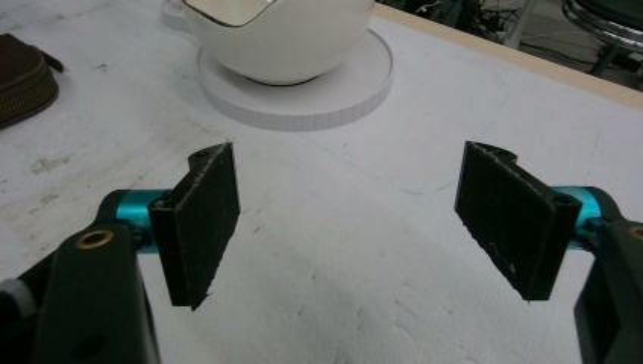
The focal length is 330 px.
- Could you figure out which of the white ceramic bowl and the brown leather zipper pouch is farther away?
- the brown leather zipper pouch
